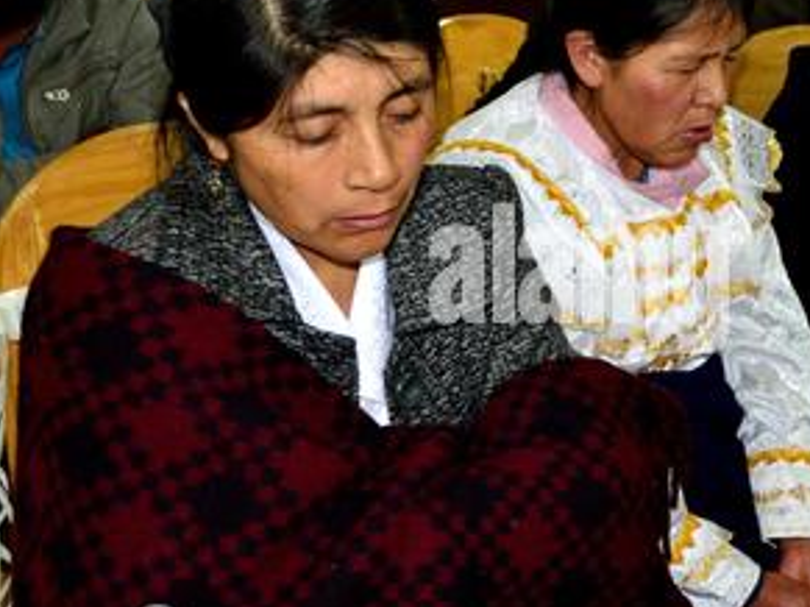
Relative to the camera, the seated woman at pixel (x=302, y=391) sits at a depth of 1.91 m.
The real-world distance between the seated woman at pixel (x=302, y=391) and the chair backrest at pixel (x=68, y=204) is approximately 0.42 m.
